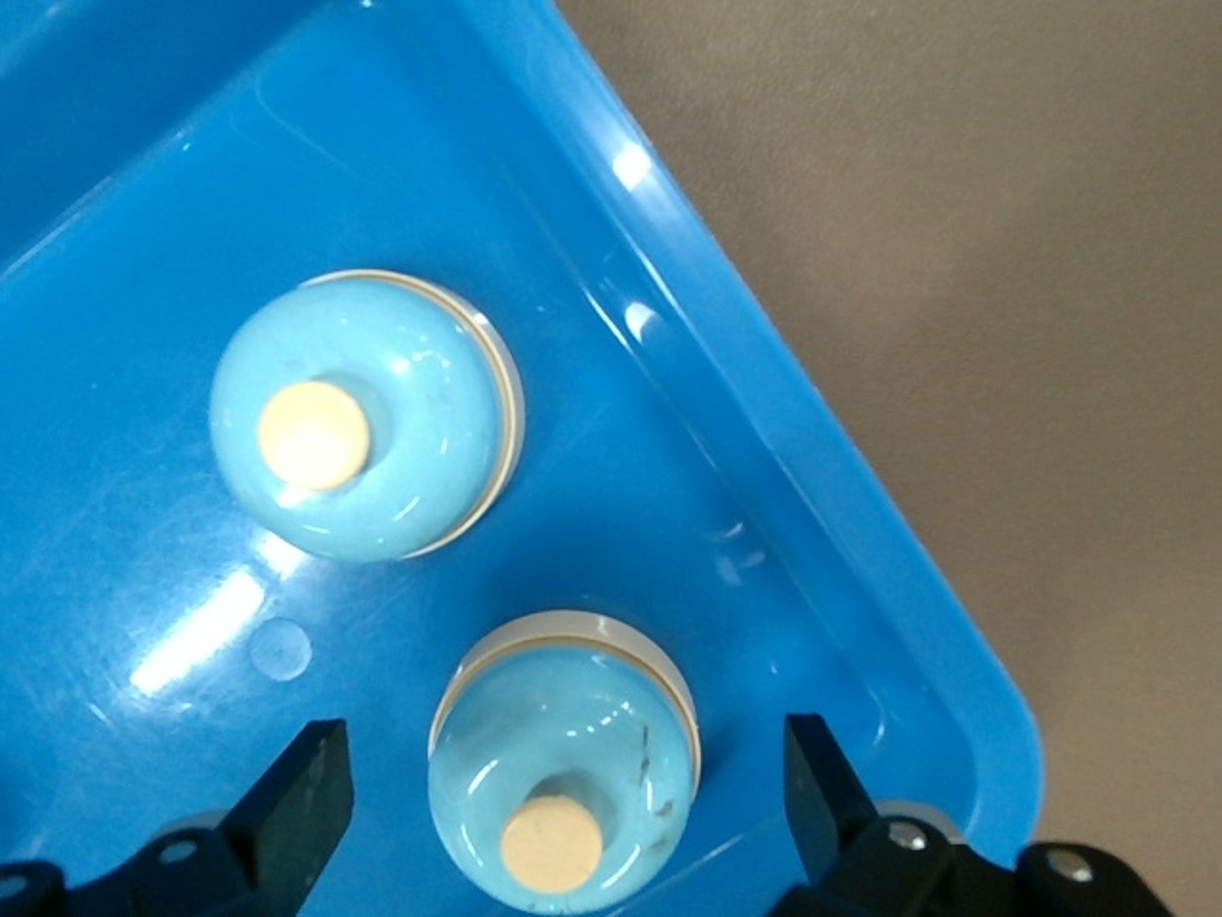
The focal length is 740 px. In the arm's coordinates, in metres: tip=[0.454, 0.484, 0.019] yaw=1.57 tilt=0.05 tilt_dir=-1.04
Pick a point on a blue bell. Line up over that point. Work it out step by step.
Blue bell: pixel (564, 768)
Where the gripper would land: (566, 730)
Error right in the image ≈ 0.001 m
Error up in the image ≈ 0.000 m
Image right, in the arm's axes = (cos(yaw), sin(yaw)) = (cos(1.57), sin(1.57)) = (0.001, 1.000)
Image up, in the arm's axes = (-sin(yaw), cos(yaw)) = (-1.000, 0.001)
Move = error right × image right + error up × image up = 0.001 × (0.001, 1.000) + 0.000 × (-1.000, 0.001) = (0.000, 0.001) m
Target = tip + move = (0.454, 0.484) + (0.000, 0.001) = (0.454, 0.485) m
Length of the move = √(0.000² + 0.001²) = 0.001 m
Lined up before the move (within 0.02 m)? 0.001 < 0.02, so yes
